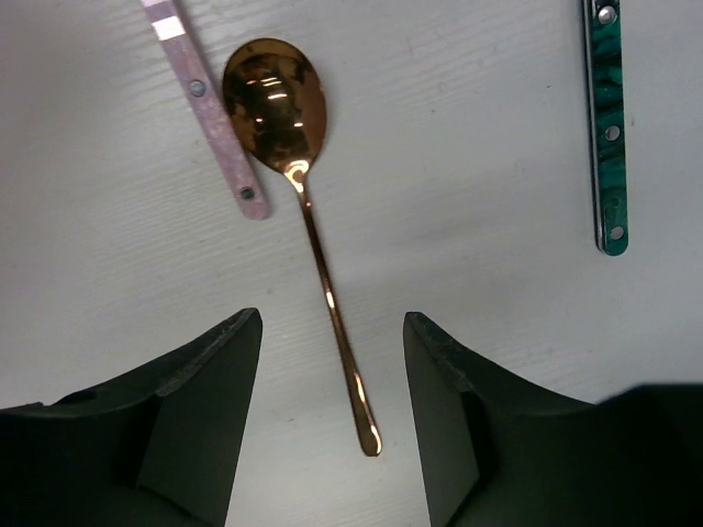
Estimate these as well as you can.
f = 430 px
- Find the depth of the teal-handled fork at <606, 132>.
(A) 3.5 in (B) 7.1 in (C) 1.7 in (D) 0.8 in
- B
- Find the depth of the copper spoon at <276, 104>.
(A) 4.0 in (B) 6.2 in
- B
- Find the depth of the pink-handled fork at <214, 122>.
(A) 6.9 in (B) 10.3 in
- A
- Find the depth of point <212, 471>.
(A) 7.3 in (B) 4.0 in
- B
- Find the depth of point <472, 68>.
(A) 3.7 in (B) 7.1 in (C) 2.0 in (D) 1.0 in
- B
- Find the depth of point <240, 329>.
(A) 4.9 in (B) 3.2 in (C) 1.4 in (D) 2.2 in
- A
